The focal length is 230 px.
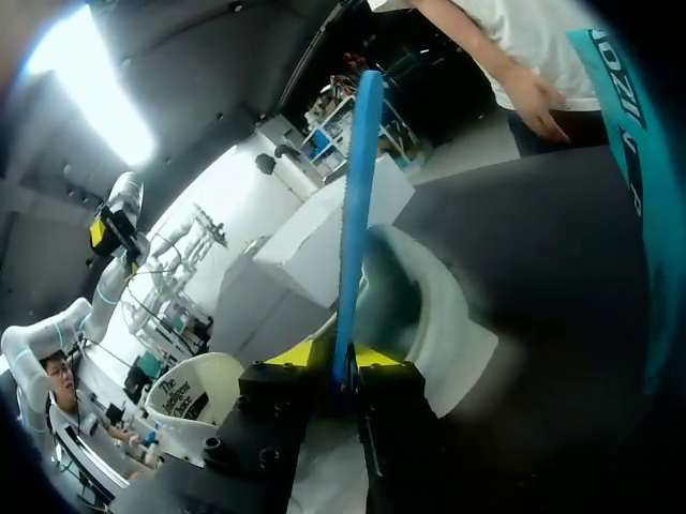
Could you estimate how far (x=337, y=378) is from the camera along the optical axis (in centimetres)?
9.9

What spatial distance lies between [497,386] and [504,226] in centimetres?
16.7

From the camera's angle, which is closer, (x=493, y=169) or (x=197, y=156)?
(x=493, y=169)

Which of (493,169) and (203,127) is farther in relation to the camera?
(203,127)

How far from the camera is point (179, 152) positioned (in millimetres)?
3608

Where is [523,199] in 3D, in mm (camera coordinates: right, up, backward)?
(219, 70, -189)

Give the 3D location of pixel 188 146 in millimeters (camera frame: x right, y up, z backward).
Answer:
(-3204, 2465, -3690)

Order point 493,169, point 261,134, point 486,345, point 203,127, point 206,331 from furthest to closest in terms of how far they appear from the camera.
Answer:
1. point 261,134
2. point 203,127
3. point 206,331
4. point 493,169
5. point 486,345

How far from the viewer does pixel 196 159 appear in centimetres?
384.2

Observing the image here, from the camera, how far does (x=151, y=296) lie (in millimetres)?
1320

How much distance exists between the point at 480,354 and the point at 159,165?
5205 millimetres

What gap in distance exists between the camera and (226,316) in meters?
0.89

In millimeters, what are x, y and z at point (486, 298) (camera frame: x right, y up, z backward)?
(130, -33, -163)

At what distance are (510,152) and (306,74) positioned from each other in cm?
401.2

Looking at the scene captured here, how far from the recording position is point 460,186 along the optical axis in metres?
0.31

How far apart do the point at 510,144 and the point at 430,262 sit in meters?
2.52

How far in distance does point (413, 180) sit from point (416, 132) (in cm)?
102.9

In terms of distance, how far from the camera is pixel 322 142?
414.5 cm

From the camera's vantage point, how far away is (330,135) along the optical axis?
3.63 m

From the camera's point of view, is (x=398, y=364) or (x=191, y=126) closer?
(x=398, y=364)

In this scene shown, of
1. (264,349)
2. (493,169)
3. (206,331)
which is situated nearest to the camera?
(493,169)

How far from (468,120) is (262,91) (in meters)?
4.02

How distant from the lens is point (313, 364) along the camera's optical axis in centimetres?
9.3
